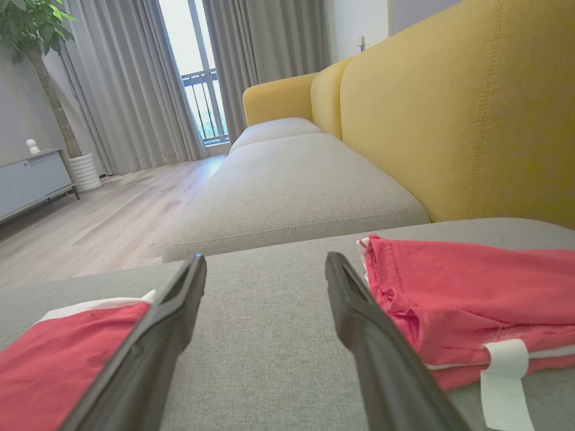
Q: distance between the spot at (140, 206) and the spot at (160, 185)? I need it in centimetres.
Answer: 58.3 centimetres
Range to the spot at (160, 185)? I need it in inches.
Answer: 103.2 inches
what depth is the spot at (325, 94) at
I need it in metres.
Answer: 1.814 metres
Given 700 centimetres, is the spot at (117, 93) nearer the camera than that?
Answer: Yes
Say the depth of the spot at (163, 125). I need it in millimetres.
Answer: 3518 millimetres
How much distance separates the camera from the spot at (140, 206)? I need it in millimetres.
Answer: 2081 millimetres
